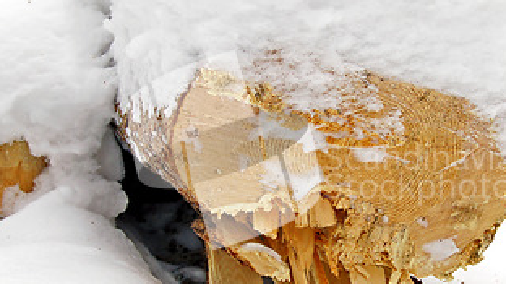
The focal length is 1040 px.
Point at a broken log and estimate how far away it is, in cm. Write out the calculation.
Position in the image: (334, 202)
Endpoints: (120, 124), (480, 257)
Size in the image = √((480 − 120)² + (257 − 124)²) = 384 px
True size ≈ 42.0 cm
Distance from the camera = focal length × true size ÷ size in the image = 1040 × 42.0 ÷ 384 = 113.8 cm
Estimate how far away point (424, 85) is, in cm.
108.5
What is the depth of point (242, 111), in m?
1.085
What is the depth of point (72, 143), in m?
1.326
